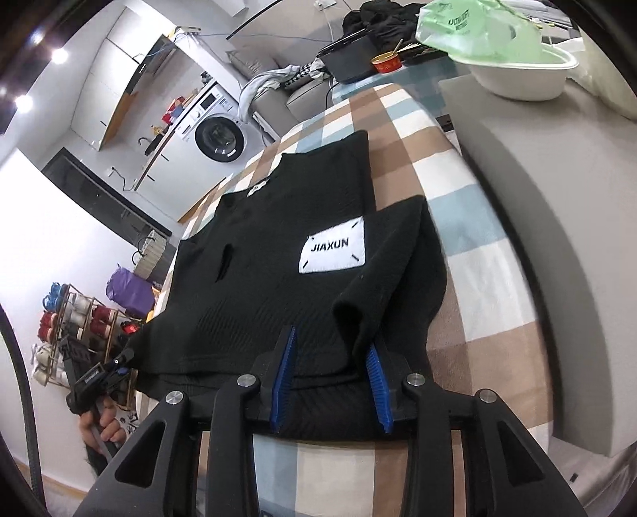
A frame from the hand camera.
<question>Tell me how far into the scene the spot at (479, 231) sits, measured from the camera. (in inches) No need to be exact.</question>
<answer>About 6 in</answer>
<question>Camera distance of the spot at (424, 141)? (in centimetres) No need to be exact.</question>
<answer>About 22 cm</answer>
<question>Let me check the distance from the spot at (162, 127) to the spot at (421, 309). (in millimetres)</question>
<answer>About 3123 mm</answer>
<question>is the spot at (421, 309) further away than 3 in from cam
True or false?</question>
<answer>True</answer>
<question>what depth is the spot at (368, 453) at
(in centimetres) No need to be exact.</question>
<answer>About 12 cm</answer>
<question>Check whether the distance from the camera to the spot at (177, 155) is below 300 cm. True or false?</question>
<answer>True</answer>
